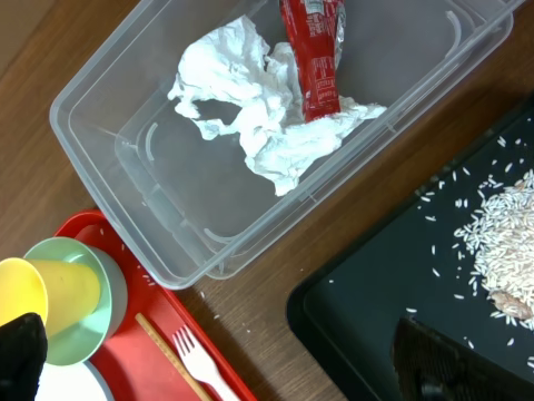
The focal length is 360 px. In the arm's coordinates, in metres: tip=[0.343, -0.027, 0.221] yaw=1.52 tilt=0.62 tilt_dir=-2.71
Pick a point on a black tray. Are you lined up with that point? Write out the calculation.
Black tray: at (348, 304)
Spot straight below the gripper: (302, 268)
Gap right in the image ~ 0.036 m
Gap up in the image ~ -0.028 m
Image right, in the arm's axes = (cos(yaw), sin(yaw)) = (cos(1.52), sin(1.52)) = (0.051, 0.999)
Image up, in the arm's axes = (-sin(yaw), cos(yaw)) = (-0.999, 0.051)
Move = gap right * image right + gap up * image up = 0.036 * (0.051, 0.999) + (-0.028) * (-0.999, 0.051) = (0.030, 0.035) m
Target = tip + move = (0.343, -0.027) + (0.030, 0.035) = (0.373, 0.008) m
Distance to move = sqrt(0.030**2 + 0.035**2) = 0.046 m
Lined up (within 0.02 m)? 0.046 >= 0.02, so no
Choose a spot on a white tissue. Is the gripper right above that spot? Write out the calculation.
White tissue: at (223, 74)
Spot straight below the gripper: (302, 268)
Gap right in the image ~ -0.053 m
Gap up in the image ~ 0.155 m
Image right, in the arm's axes = (cos(yaw), sin(yaw)) = (cos(1.52), sin(1.52)) = (0.051, 0.999)
Image up, in the arm's axes = (-sin(yaw), cos(yaw)) = (-0.999, 0.051)
Move = gap right * image right + gap up * image up = -0.053 * (0.051, 0.999) + 0.155 * (-0.999, 0.051) = (-0.158, -0.045) m
Target = tip + move = (0.343, -0.027) + (-0.158, -0.045) = (0.185, -0.072) m
Distance to move = sqrt((-0.158)**2 + (-0.045)**2) = 0.164 m
Lined up (within 0.02 m)? 0.164 >= 0.02, so no
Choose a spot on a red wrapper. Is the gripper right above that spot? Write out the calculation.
Red wrapper: at (308, 16)
Spot straight below the gripper: (302, 268)
Gap right in the image ~ 0.012 m
Gap up in the image ~ 0.209 m
Image right, in the arm's axes = (cos(yaw), sin(yaw)) = (cos(1.52), sin(1.52)) = (0.051, 0.999)
Image up, in the arm's axes = (-sin(yaw), cos(yaw)) = (-0.999, 0.051)
Move = gap right * image right + gap up * image up = 0.012 * (0.051, 0.999) + 0.209 * (-0.999, 0.051) = (-0.208, 0.023) m
Target = tip + move = (0.343, -0.027) + (-0.208, 0.023) = (0.135, -0.004) m
Distance to move = sqrt((-0.208)**2 + 0.023**2) = 0.209 m
Lined up (within 0.02 m)? 0.209 >= 0.02, so no
